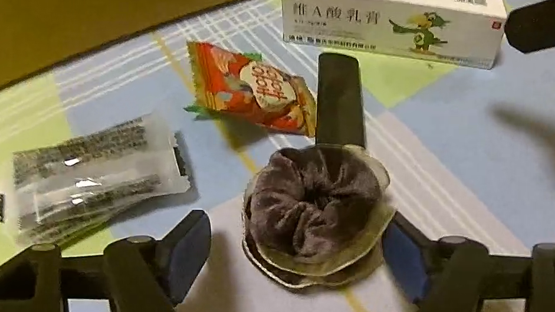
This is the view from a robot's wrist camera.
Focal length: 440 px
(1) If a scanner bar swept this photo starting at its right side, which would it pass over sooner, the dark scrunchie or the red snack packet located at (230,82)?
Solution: the dark scrunchie
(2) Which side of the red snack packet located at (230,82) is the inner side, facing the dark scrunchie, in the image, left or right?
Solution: right
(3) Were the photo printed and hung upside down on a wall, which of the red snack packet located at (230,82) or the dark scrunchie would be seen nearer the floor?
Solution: the red snack packet
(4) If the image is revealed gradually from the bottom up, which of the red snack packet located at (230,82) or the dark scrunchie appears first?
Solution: the dark scrunchie
